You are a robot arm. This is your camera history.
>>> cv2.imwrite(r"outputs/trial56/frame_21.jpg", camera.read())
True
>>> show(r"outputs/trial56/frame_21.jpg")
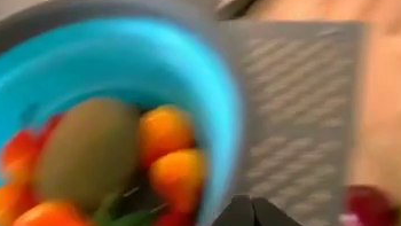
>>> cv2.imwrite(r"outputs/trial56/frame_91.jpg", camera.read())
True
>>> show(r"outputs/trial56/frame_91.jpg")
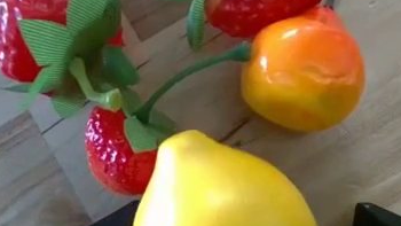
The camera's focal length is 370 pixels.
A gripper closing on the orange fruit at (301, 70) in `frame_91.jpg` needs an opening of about 2.9 centimetres.
